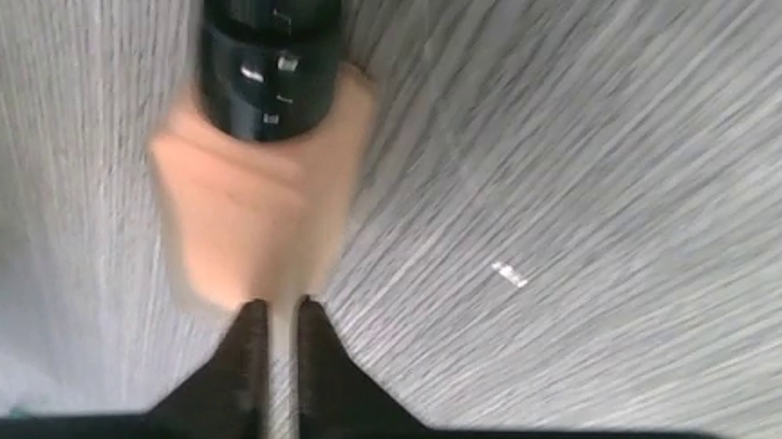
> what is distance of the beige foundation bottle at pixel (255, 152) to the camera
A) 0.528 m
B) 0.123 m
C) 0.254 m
B
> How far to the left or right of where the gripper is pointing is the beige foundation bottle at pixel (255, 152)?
0.005 m left.
